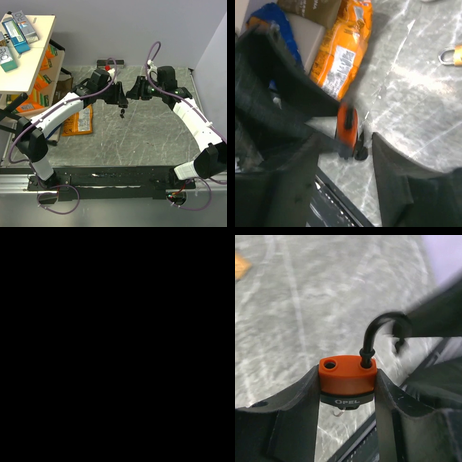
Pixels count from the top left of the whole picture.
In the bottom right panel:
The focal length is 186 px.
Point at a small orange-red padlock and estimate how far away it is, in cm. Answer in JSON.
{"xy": [347, 373], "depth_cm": 12.8}
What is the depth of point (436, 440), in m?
0.042
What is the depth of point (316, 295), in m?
0.357
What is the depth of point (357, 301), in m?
0.411
